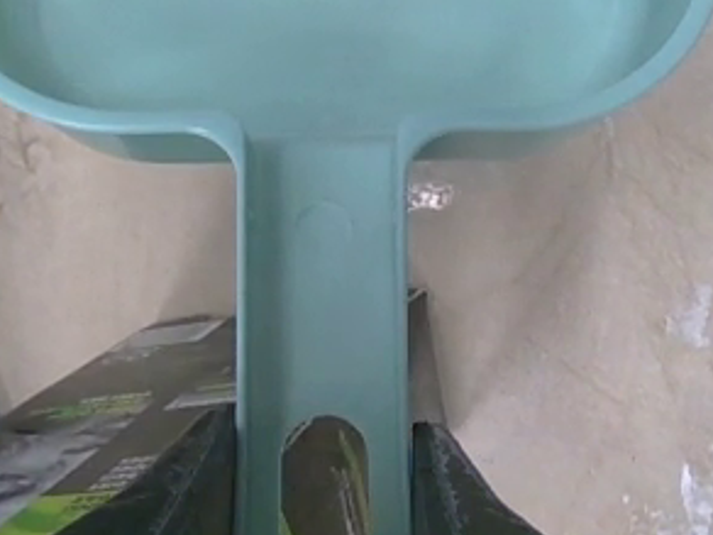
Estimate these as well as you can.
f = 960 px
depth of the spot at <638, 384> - 0.291 meters
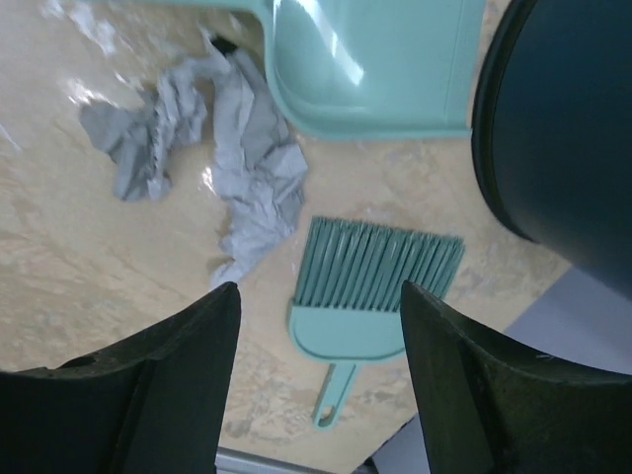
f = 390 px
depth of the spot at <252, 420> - 0.321 meters
